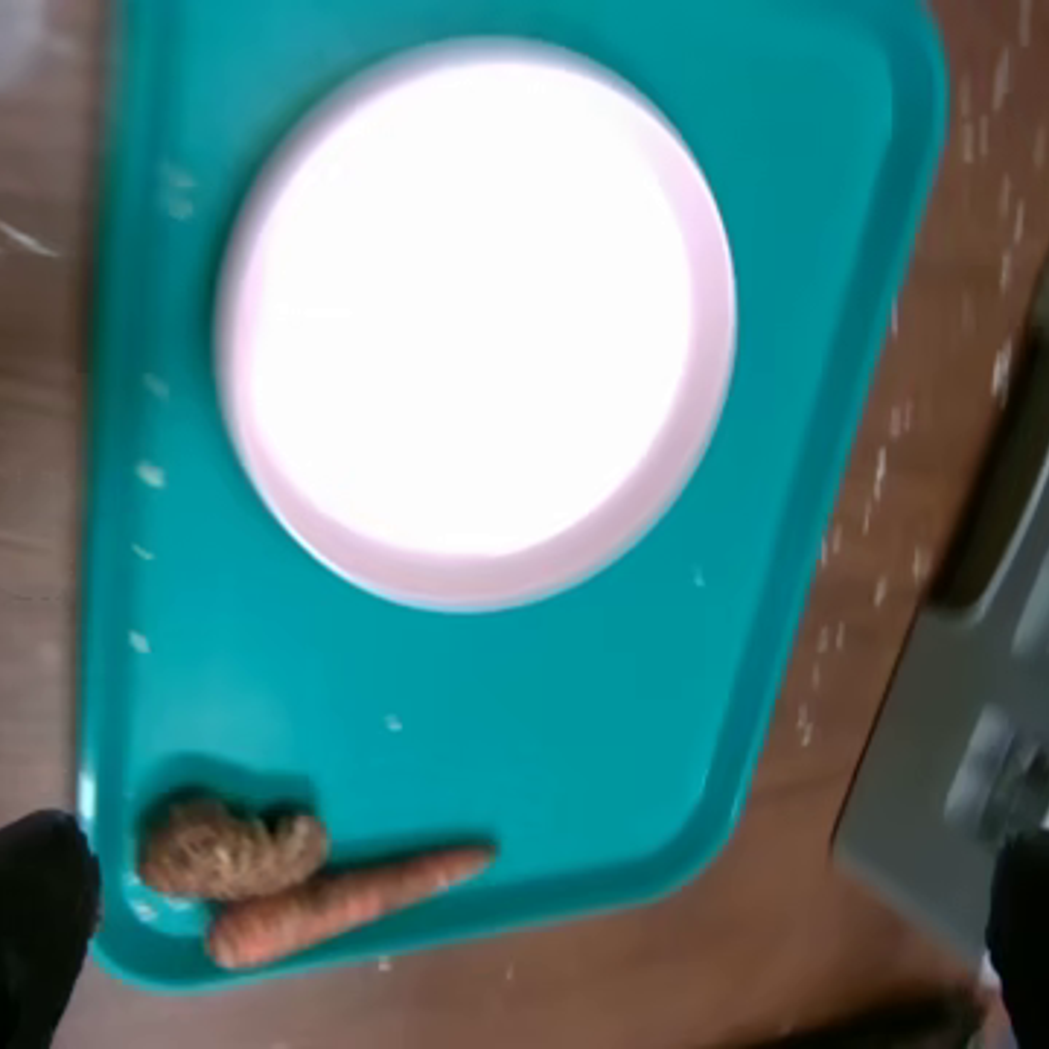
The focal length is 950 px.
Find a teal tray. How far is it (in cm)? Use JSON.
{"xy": [546, 727], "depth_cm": 41.8}
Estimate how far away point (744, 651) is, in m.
0.46
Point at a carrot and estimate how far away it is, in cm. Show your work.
Pixel: (272, 928)
Opposite edges: (207, 948), (493, 856)
Size in pixels = sqrt((493 - 207)**2 + (948 - 856)**2) = 300 px
Physical size ~ 12.3 cm
Distance from the camera = focal length * physical size / size in pixels = 950 * 12.3 / 300 = 39.0 cm
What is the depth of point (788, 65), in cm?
35.4
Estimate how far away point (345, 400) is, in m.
0.32
